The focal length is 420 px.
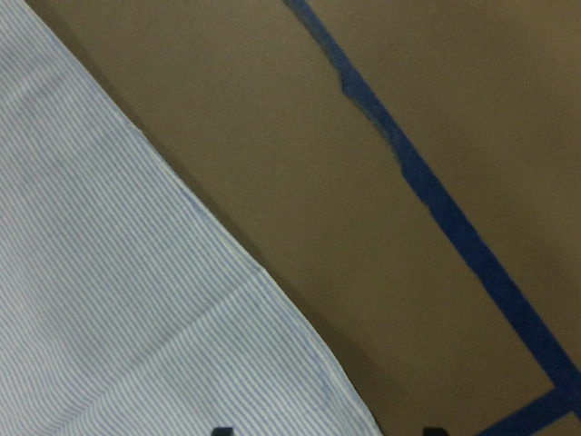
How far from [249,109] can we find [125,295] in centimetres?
9.4

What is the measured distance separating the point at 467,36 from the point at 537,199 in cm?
6.6

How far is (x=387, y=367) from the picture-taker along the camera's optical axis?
0.524ft

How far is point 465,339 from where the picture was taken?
6.11 inches

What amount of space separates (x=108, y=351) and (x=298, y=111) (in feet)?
0.418

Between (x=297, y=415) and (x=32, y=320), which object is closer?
(x=297, y=415)

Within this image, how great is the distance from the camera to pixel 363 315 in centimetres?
16.2

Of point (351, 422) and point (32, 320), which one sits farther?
point (32, 320)

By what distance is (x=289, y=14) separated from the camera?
17.0 cm

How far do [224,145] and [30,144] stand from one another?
9.0cm

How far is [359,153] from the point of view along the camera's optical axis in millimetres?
164

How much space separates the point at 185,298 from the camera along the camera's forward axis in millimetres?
172

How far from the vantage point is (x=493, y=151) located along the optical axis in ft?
0.511

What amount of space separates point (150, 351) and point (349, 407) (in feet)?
0.273

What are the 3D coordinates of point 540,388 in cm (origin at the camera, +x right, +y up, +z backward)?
(9.0, -6.2, -15.0)

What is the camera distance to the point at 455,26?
159 millimetres

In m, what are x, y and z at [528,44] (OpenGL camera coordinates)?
(0.088, 0.064, -0.155)

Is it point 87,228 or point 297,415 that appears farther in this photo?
point 87,228

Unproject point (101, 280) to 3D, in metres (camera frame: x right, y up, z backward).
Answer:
(-0.081, -0.027, -0.179)

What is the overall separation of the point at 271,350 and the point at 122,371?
0.215 feet

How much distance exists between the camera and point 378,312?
0.161 m
